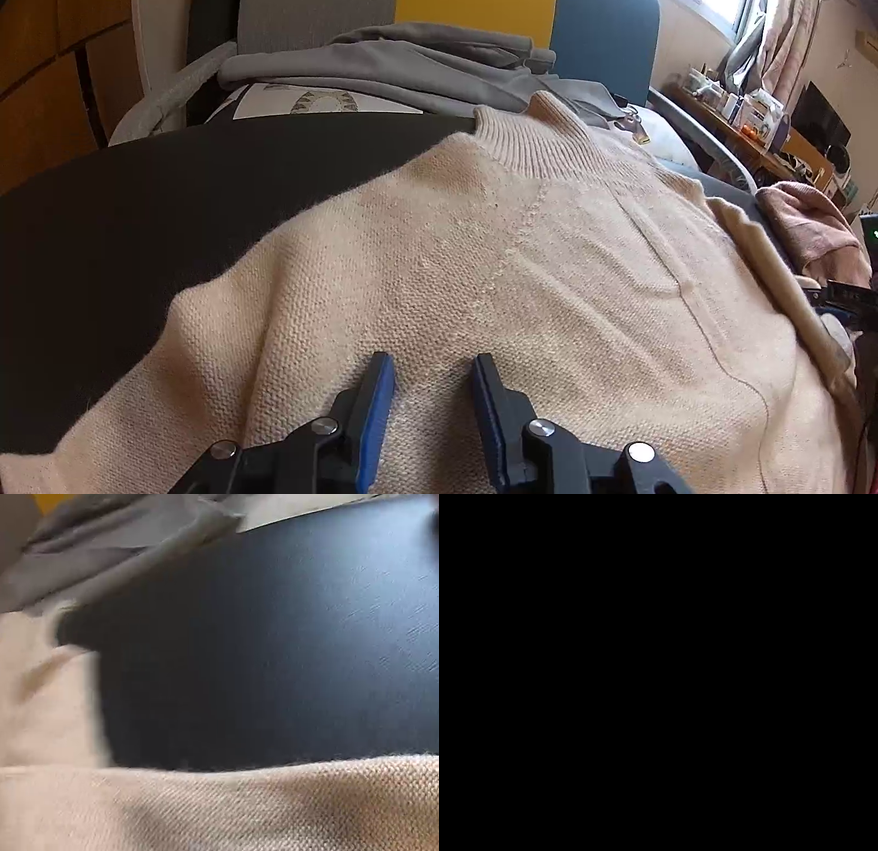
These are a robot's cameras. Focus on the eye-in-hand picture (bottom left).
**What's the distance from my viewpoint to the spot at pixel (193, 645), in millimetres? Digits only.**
211

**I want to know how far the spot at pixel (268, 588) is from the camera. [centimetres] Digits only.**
21.8

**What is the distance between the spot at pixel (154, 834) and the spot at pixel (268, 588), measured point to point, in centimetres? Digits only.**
15.3

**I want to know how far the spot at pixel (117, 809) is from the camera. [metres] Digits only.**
0.134

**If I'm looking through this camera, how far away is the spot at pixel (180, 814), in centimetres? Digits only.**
12.3

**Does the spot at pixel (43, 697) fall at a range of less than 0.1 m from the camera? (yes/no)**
No

